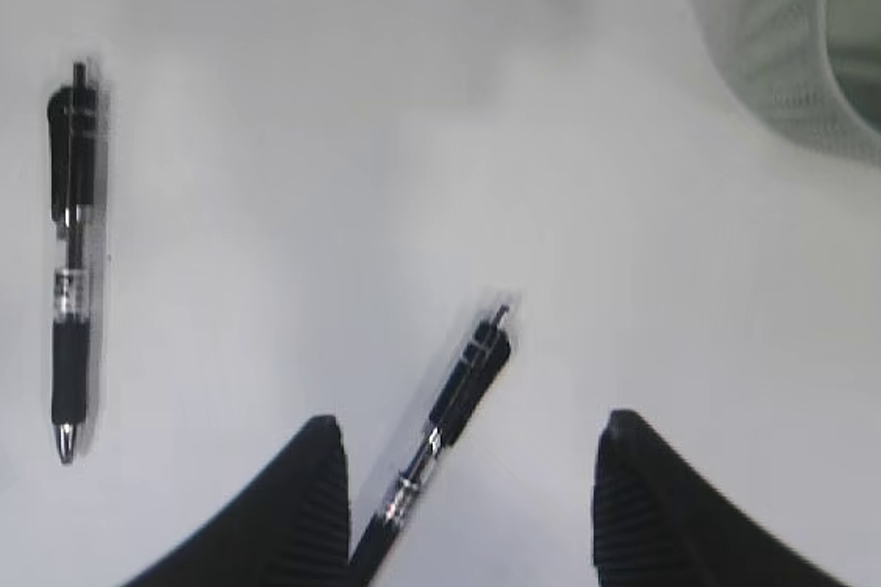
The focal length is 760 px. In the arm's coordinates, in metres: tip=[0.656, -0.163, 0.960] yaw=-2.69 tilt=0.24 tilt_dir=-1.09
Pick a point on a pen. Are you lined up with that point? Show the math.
Pen: at (488, 350)
Spot straight below the gripper: (462, 259)
Gap right in the image: about 0.008 m
Gap up in the image: about -0.033 m
Image right, in the arm's axes = (cos(yaw), sin(yaw)) = (cos(-2.69), sin(-2.69)) = (-0.900, -0.436)
Image up, in the arm's axes = (-sin(yaw), cos(yaw)) = (0.436, -0.900)
Move = gap right * image right + gap up * image up = 0.008 * (-0.900, -0.436) + (-0.033) * (0.436, -0.900) = (-0.022, 0.026) m
Target = tip + move = (0.656, -0.163) + (-0.022, 0.026) = (0.634, -0.137) m
Length of the move = sqrt((-0.022)^2 + 0.026^2) = 0.034 m
Lined up (within 0.02 m)? 0.034 >= 0.02, so no
